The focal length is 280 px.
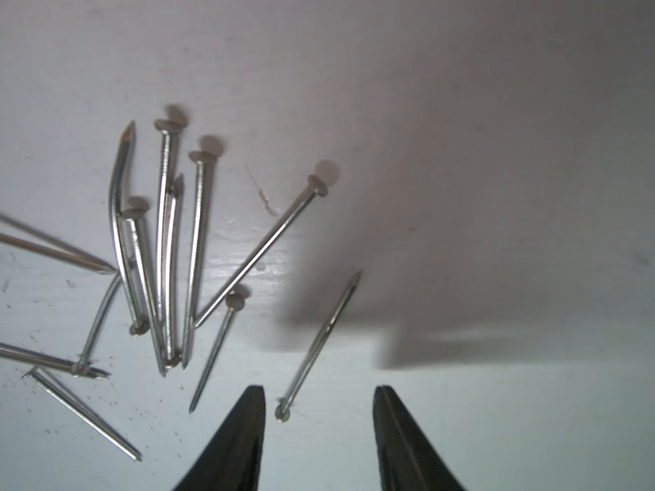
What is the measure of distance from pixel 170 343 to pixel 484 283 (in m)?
0.12

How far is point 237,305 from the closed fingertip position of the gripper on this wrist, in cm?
4.2

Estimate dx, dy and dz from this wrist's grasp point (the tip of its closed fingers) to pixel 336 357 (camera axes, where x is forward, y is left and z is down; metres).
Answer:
(0.011, -0.006, -0.010)

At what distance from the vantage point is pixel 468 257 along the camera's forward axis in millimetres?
84

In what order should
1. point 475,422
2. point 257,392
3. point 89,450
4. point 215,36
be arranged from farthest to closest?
1. point 89,450
2. point 475,422
3. point 257,392
4. point 215,36

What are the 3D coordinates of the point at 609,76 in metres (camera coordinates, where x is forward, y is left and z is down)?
(0.063, -0.062, -0.035)

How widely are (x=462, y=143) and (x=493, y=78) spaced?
0.55 inches

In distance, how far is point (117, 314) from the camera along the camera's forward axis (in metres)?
0.11

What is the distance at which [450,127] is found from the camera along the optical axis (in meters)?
0.07

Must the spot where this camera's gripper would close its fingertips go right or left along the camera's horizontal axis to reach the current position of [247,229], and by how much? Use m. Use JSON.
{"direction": "left", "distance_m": 0.023}

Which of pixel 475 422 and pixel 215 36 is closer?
pixel 215 36

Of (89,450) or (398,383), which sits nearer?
(398,383)

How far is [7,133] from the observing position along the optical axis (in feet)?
0.27

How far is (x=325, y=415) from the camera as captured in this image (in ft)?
0.40

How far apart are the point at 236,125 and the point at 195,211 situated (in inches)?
1.15

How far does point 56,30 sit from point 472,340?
148 mm

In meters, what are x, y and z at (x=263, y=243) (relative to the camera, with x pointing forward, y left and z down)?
(0.088, 0.021, -0.001)

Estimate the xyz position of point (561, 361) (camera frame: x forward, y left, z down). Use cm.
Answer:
(9.7, -7.9, 3.7)

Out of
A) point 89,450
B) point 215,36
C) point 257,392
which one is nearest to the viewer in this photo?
point 215,36

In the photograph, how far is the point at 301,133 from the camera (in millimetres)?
74

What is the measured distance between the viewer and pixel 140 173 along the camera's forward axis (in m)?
0.08

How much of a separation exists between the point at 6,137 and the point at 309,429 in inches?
5.87

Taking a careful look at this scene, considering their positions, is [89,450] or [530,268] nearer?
[530,268]

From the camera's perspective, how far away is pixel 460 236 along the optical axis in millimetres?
82

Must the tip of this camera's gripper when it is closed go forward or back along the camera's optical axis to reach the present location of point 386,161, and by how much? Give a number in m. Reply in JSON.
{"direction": "back", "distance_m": 0.021}

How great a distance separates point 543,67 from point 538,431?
0.397 feet

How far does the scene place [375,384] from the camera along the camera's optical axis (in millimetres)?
110
